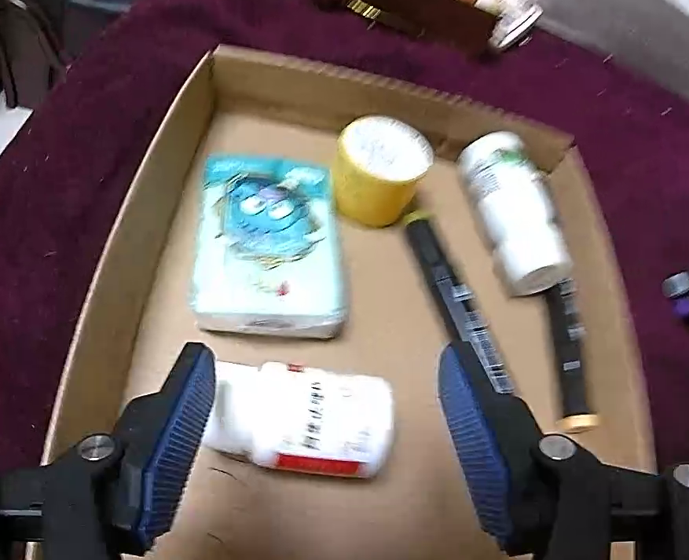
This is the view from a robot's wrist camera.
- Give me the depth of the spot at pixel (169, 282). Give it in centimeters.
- around 18.0 cm
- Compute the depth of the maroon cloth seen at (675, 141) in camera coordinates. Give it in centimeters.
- around 37.1 cm
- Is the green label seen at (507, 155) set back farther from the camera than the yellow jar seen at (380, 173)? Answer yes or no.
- yes
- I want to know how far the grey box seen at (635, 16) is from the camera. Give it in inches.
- around 14.2 in
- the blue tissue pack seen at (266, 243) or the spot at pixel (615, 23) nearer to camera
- the blue tissue pack seen at (266, 243)
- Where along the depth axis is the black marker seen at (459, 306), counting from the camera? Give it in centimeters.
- around 19.5 cm
